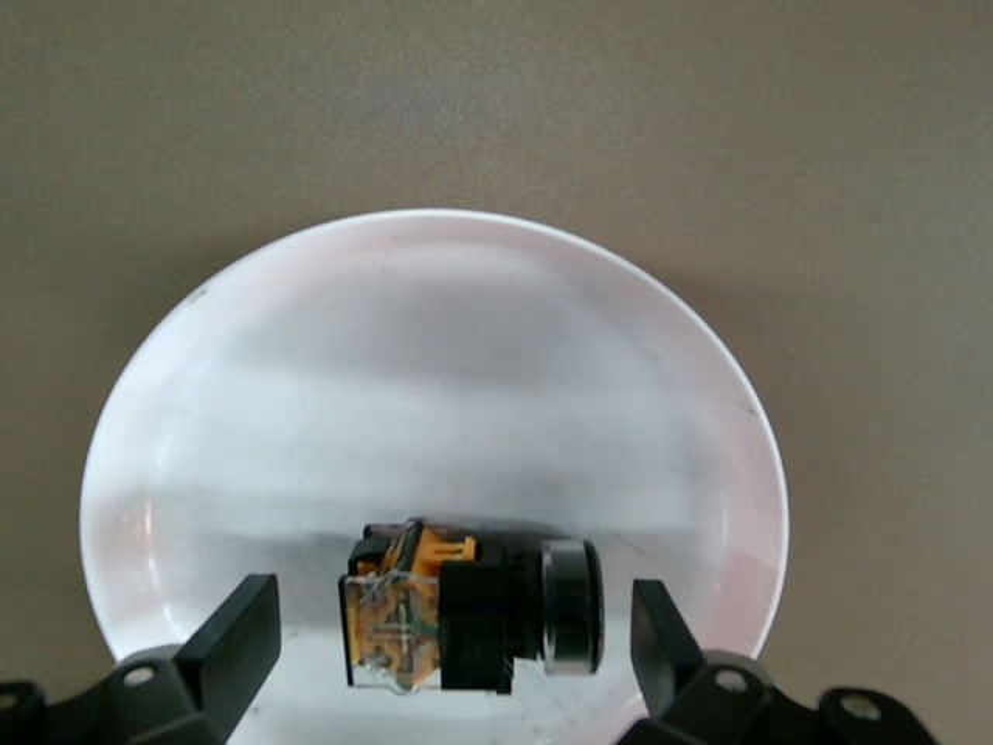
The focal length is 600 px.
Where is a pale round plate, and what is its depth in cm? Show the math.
Location: (388, 365)
Endpoints: (86, 477), (782, 477)
Span in pixels = 782 − 86 = 696 px
Real span ≈ 17.6 cm
Distance from the camera = focal length × real span ÷ span in pixels = 600 × 17.6 ÷ 696 = 15.2 cm
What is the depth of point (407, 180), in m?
0.15
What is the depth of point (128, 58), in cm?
14.5
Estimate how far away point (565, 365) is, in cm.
16.3
